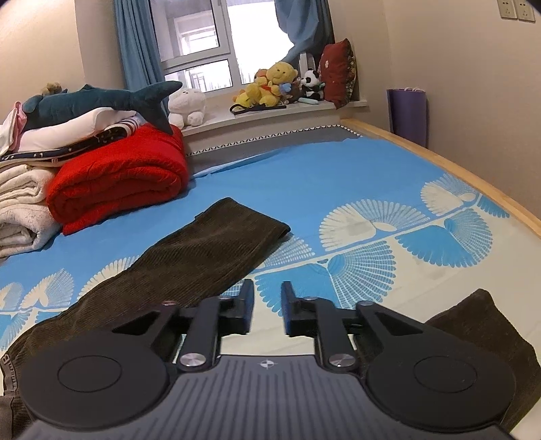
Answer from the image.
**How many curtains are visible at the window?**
Two

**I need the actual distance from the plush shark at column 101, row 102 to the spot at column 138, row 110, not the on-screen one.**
17.2 centimeters

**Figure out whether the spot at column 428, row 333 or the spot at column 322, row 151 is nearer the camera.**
The spot at column 428, row 333

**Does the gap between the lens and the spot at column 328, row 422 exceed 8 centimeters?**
No

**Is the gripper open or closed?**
It is open

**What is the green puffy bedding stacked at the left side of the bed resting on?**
The puffy bedding is red, not green, and it is resting on the bed.

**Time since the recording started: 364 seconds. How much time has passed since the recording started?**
364 seconds have passed since the recording started.

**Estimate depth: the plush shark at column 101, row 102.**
73.7 centimeters

